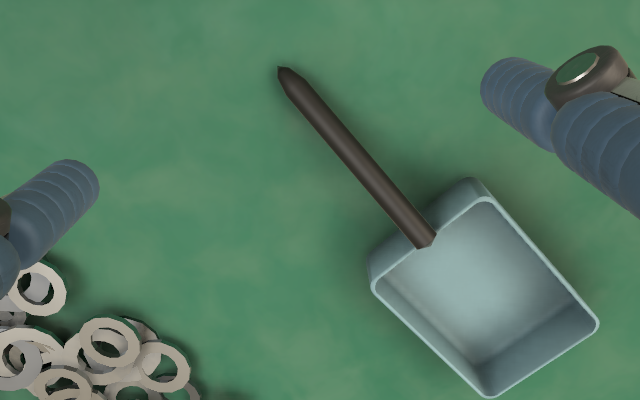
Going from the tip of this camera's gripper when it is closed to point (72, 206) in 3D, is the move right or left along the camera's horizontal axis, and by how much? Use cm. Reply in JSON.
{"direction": "left", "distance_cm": 6.1}

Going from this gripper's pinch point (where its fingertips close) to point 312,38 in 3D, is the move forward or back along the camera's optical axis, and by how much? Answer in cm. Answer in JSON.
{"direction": "forward", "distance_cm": 17.0}

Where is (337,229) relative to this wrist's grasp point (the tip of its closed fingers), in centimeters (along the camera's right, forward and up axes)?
(1.5, 22.2, -0.7)

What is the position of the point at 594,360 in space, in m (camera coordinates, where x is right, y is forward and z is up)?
(0.221, 0.438, -0.129)

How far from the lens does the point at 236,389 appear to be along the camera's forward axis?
17.48 inches

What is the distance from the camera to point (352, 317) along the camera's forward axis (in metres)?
0.418

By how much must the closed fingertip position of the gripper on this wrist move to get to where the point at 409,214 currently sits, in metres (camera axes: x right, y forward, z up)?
(0.057, 0.165, 0.005)

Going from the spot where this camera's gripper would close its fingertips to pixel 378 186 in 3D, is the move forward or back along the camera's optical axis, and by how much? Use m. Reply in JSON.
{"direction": "forward", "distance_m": 0.165}

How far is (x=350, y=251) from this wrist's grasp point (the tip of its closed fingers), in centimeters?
23.1

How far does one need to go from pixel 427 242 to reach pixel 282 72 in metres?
0.137

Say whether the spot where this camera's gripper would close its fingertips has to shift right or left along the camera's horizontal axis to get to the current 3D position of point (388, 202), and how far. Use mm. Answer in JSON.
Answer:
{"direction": "right", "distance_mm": 44}

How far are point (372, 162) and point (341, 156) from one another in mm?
19

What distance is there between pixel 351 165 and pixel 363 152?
11 millimetres

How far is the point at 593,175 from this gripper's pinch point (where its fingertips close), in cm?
9.1

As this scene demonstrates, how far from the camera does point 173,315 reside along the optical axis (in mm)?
415

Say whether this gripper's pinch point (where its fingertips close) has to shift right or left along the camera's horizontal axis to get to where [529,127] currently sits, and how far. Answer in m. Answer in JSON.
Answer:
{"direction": "right", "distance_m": 0.046}

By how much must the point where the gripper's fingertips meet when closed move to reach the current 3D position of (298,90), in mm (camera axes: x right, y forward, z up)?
(-11, 165, 81)

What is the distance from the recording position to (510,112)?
125 millimetres

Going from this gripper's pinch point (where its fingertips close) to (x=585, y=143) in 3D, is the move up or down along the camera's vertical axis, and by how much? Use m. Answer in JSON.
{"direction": "up", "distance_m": 0.024}

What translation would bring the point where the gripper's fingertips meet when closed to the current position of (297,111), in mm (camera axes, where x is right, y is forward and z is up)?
(-13, 187, 72)
